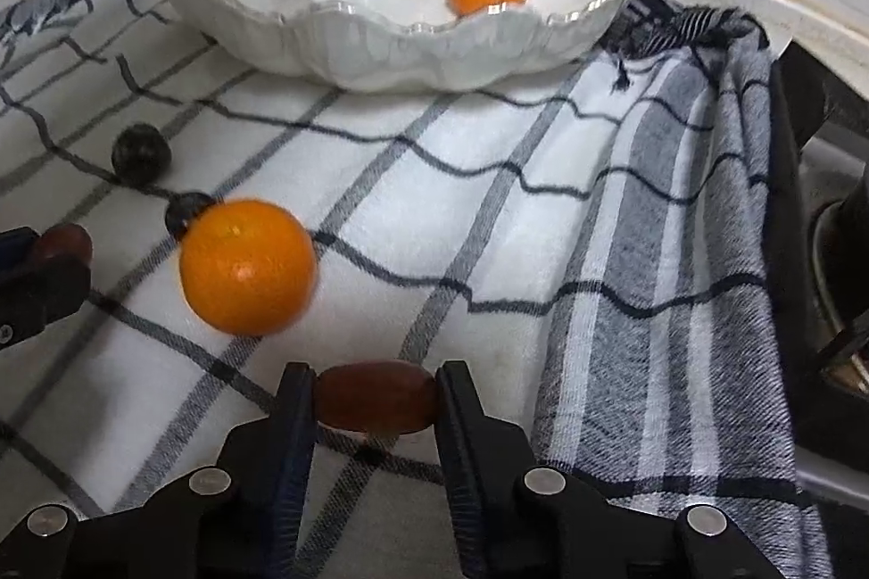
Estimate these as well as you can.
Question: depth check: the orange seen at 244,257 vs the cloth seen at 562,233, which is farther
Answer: For the orange seen at 244,257 versus the cloth seen at 562,233, the deeper object is the cloth.

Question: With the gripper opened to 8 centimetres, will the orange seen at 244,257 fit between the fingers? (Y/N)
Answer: Y

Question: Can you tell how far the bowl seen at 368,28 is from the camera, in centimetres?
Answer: The camera sees the bowl seen at 368,28 at a depth of 19.5 centimetres.

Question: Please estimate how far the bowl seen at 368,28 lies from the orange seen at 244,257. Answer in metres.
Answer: Measured point to point, the bowl seen at 368,28 and the orange seen at 244,257 are 0.097 metres apart.

